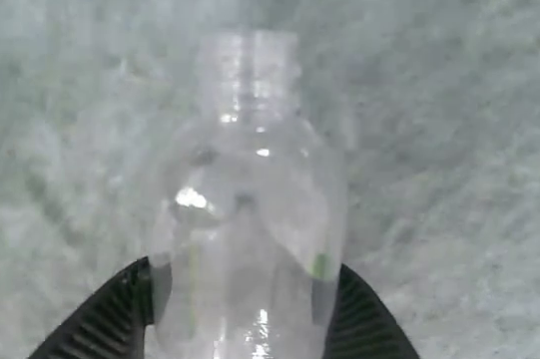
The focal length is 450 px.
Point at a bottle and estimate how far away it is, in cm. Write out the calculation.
Position in the image: (246, 252)
Opposite edges: (154, 228), (342, 244)
Span in the image = √((342 − 154)² + (244 − 228)²) = 189 px
Actual span ≈ 4.8 cm
Distance = focal length × actual span ÷ span in the image = 450 × 4.8 ÷ 189 = 11.4 cm
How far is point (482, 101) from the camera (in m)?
0.104
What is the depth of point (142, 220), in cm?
11.8
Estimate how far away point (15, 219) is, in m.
0.123
